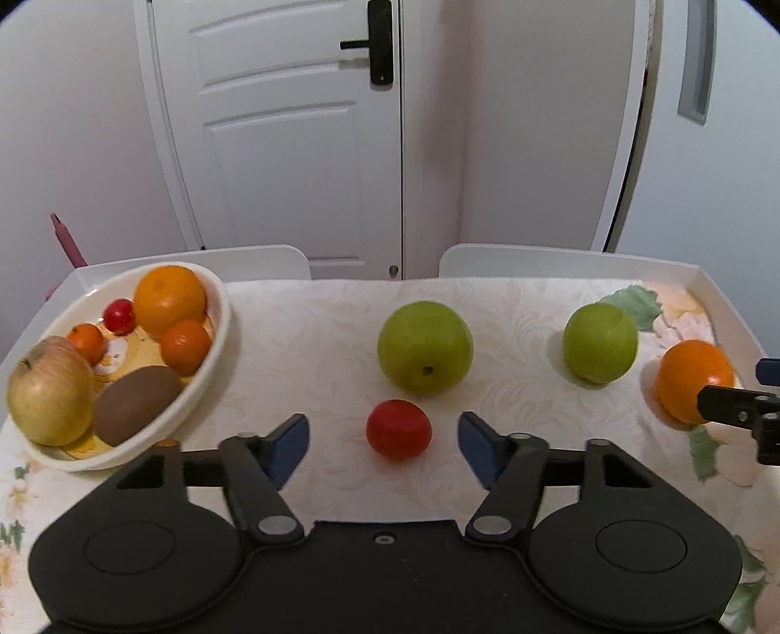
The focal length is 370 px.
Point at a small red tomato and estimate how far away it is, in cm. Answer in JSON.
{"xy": [399, 432], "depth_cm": 17.4}
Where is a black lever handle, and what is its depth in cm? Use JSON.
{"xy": [378, 25], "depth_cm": 70.6}
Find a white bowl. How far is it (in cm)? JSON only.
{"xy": [87, 309], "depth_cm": 24.9}
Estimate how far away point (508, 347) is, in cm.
24.2
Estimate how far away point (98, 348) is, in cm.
22.4
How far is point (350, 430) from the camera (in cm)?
20.0
